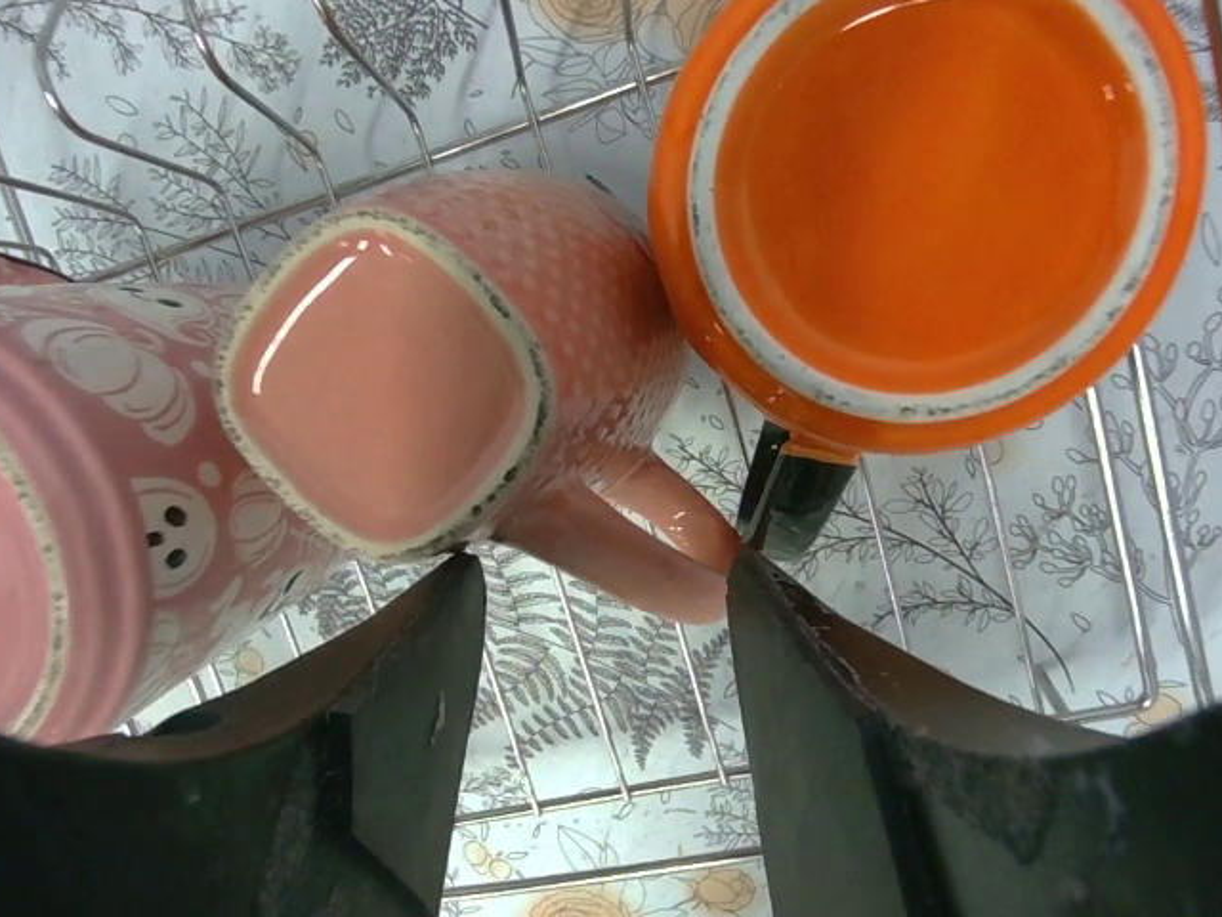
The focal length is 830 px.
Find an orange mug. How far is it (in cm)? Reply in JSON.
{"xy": [928, 191], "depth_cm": 12.4}
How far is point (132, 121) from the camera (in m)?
0.261
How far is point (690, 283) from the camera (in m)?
0.132
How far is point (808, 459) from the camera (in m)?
0.144
